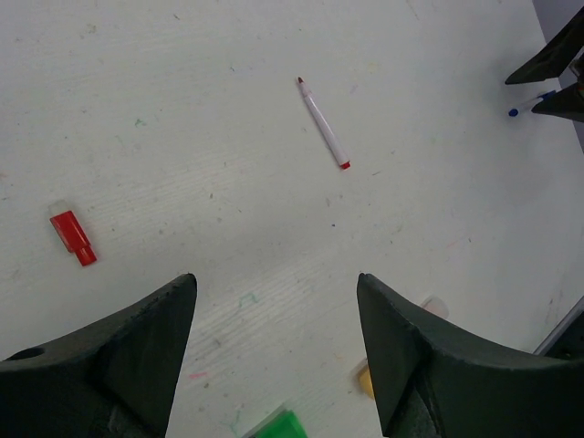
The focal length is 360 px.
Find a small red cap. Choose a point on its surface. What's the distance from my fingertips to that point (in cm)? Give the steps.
Where the fingertips would meet: at (278, 280), depth ≈ 14.8 cm
Small red cap: at (72, 236), depth ≈ 20.8 cm
Forward = object depth − fingertip depth = 20.8 − 14.8 = 6.0 cm
Right of the fingertips ≈ -12.5 cm
Down from the fingertips ≈ -1.6 cm
Straight-line distance = √(forward² + right² + down²) = √(6.0² + (-12.5)² + (-1.6)²) = 14.0 cm
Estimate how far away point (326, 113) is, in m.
0.317
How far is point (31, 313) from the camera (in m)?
0.204
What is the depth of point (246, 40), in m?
0.289
